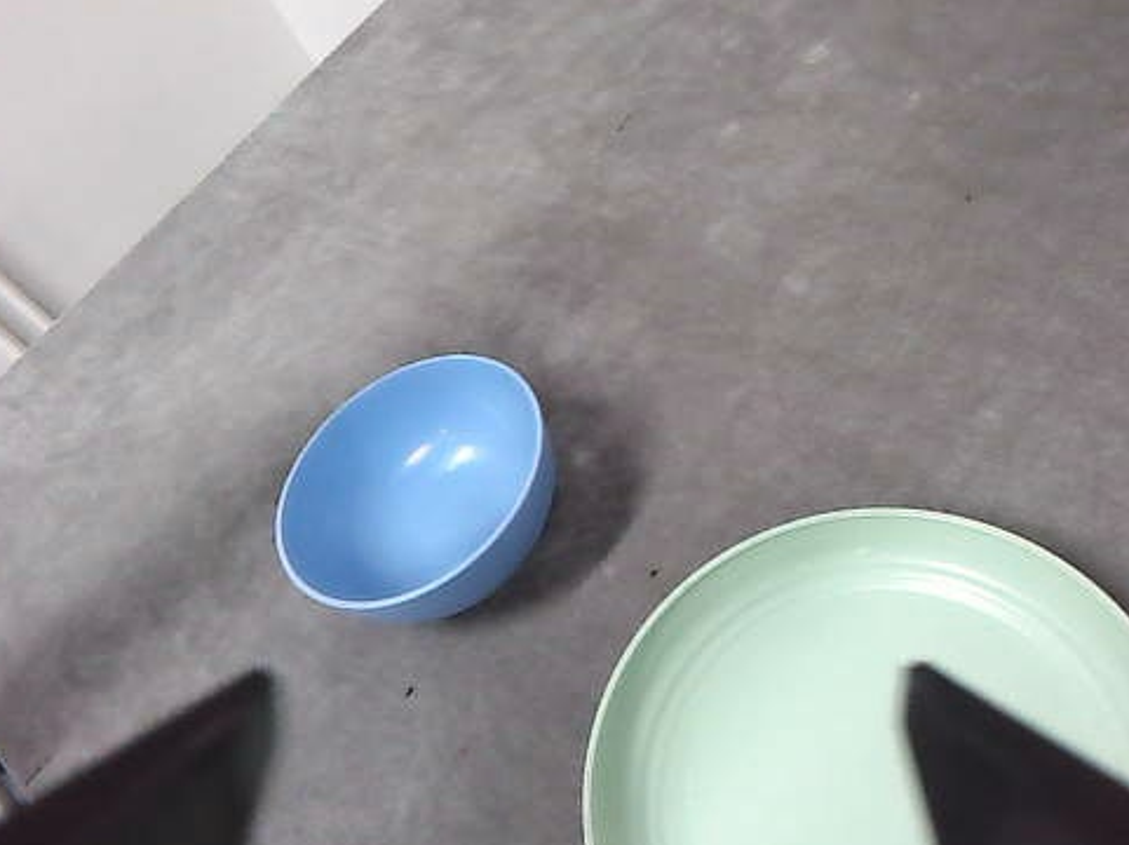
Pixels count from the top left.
The direct distance between the blue bowl located at (414, 484) and the green plate located at (879, 764) works out to 26 centimeters.
From the lens, the blue bowl is about 53 centimeters away.
The true width of the blue bowl is 13 centimeters.
